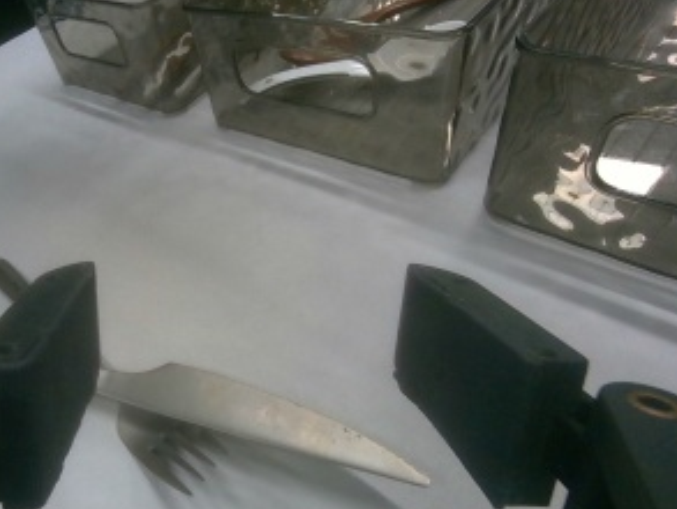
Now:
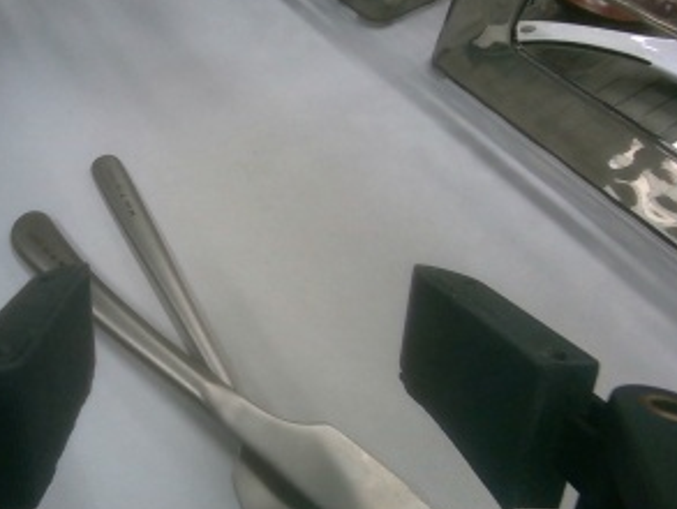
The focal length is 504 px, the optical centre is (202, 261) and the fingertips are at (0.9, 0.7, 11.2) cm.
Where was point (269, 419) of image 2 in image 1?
[130, 376]
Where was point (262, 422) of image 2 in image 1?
[125, 380]
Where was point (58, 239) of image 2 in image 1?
out of view
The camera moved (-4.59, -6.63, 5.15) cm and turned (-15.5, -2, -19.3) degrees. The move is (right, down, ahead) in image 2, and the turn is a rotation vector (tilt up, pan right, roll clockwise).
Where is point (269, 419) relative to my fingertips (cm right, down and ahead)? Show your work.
In image 1: (130, 376)
Lens distortion: small
Without the rotation = (130, 376) rotated by (15.5, 2, 19.3) degrees = (138, 213)
Shift in y = 213 - 419 = -206 px
Pixels from centre = 213 - 261 = -48 px
Depth = (focal length * move down - pixels from centre * move ahead) / shift = (504 * (-6.63) - (-48) * 5.15) / (-206) = (-3341.52 - (-247.2)) / (-206) = -3094.32 / (-206) = 15.0 cm
Right of the camera = (x - centre x) * depth / focal length = (269 - 202) * 15.0 / 504 = 2.0 cm
Down from the camera = (y - centre y) * depth / focal length = (419 - 261) * 15.0 / 504 = 4.7 cm
From the fingertips = (right, down, depth) - fingertips = (2.0, 4.7, 15.0) - (0.9, 0.7, 11.2) = (1.1, 4.0, 3.8) cm
Between the fingers? no
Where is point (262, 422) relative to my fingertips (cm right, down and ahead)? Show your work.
In image 1: (125, 380)
Lens distortion: small
Without the rotation = (125, 380) rotated by (15.5, 2, 19.3) degrees = (132, 216)
Shift in y = 216 - 422 = -206 px
Pixels from centre = 216 - 261 = -45 px
Depth = (focal length * move down - pixels from centre * move ahead) / shift = (504 * (-6.63) - (-45) * 5.15) / (-206) = (-3341.52 - (-231.75)) / (-206) = -3109.77 / (-206) = 15.1 cm
Right of the camera = (x - centre x) * depth / focal length = (262 - 202) * 15.1 / 504 = 1.8 cm
Down from the camera = (y - centre y) * depth / focal length = (422 - 261) * 15.1 / 504 = 4.8 cm
From the fingertips = (right, down, depth) - fingertips = (1.8, 4.8, 15.1) - (0.9, 0.7, 11.2) = (0.9, 4.1, 3.9) cm
Between the fingers? no
